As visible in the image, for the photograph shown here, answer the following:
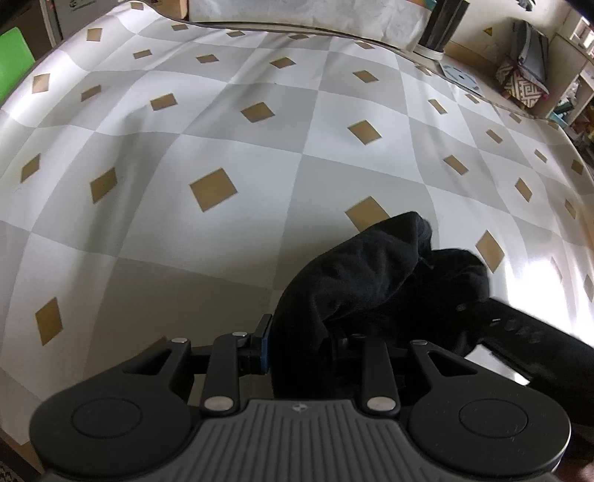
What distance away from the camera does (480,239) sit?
0.296m

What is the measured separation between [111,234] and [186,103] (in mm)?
260

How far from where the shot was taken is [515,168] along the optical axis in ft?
1.413

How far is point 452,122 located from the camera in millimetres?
470

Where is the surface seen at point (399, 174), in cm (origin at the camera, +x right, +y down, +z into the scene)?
(13.7, -11.4, 35.0)

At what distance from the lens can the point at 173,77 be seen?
15.87 inches

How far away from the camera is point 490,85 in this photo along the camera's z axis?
1182 mm

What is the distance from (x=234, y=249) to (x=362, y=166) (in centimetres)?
20.3

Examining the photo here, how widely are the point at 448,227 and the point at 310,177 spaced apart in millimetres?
174

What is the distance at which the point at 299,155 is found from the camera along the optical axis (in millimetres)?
330

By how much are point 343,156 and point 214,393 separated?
1.142 feet

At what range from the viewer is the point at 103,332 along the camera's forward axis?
0.686 ft

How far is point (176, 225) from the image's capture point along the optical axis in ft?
0.843

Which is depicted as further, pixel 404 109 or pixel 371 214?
pixel 404 109

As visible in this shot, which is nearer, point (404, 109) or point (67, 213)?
point (67, 213)

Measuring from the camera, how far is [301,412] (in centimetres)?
5.8

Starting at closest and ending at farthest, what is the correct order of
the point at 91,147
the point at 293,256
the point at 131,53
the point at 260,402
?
the point at 260,402
the point at 293,256
the point at 91,147
the point at 131,53

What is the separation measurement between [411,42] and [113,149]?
150.7cm

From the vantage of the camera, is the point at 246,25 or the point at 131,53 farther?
the point at 246,25

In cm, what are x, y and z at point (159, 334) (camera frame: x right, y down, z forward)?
(-12.1, 6.7, 21.3)

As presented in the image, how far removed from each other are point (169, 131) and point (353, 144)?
26.5 centimetres

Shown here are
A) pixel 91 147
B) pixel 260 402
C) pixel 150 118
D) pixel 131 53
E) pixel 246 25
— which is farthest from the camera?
pixel 246 25

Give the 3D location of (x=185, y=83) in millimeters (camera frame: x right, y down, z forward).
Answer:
(-207, -319, 402)
